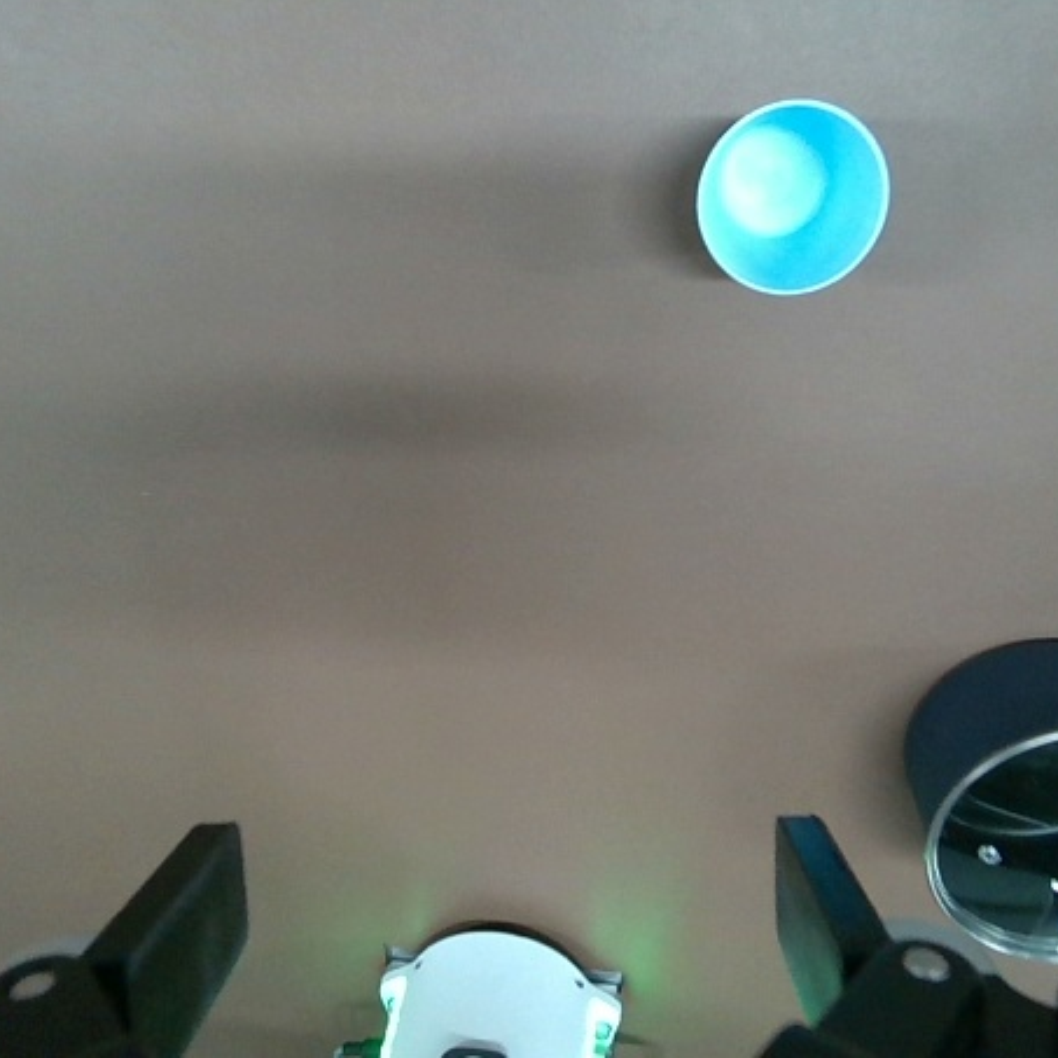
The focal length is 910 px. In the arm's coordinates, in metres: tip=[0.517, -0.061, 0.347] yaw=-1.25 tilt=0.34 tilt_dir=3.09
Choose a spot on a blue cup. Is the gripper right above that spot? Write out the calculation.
Blue cup: pixel (792, 188)
Spot straight below the gripper: (629, 339)
Offset right in the picture ~ 0.080 m
Offset up in the picture ~ 0.078 m
Picture right, in the arm's axes = (cos(yaw), sin(yaw)) = (cos(-1.25), sin(-1.25)) = (0.315, -0.949)
Picture up, in the arm's axes = (-sin(yaw), cos(yaw)) = (0.949, 0.315)
Move = offset right * picture right + offset up * picture up = 0.080 * (0.315, -0.949) + 0.078 * (0.949, 0.315) = (0.099, -0.051) m
Goal = tip + move = (0.517, -0.061) + (0.099, -0.051) = (0.616, -0.112) m
Distance to move = sqrt(0.099**2 + (-0.051)**2) = 0.111 m
Lined up (within 0.02 m)? 0.111 >= 0.02, so no
